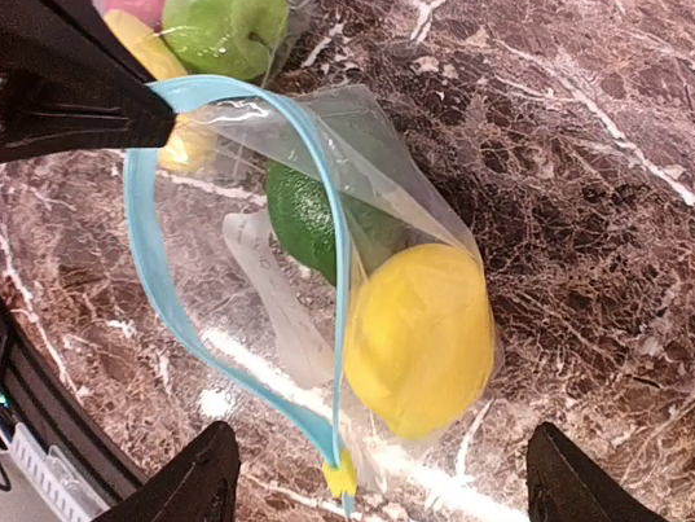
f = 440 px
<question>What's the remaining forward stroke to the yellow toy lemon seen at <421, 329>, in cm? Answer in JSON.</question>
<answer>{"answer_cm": 6.7}</answer>
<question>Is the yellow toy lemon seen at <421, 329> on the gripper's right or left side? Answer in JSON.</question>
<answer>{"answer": "right"}</answer>
